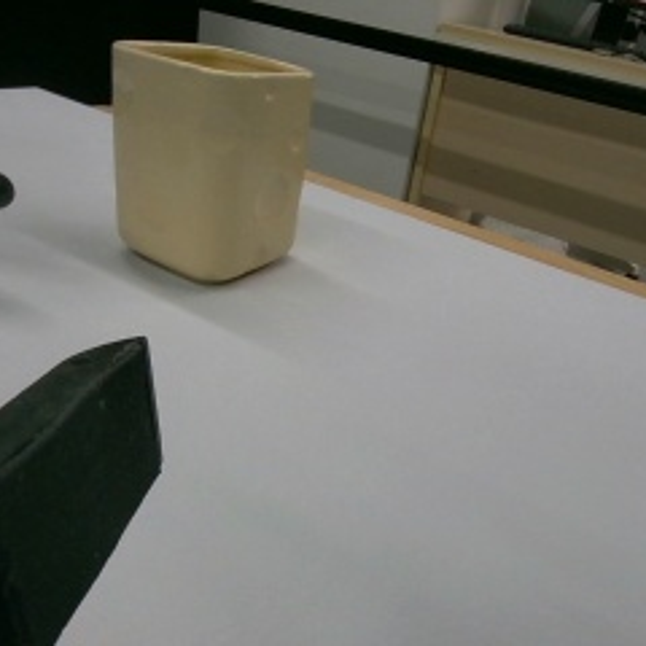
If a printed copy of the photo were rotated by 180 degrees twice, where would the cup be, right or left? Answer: left
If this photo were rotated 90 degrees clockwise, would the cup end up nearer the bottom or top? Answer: top
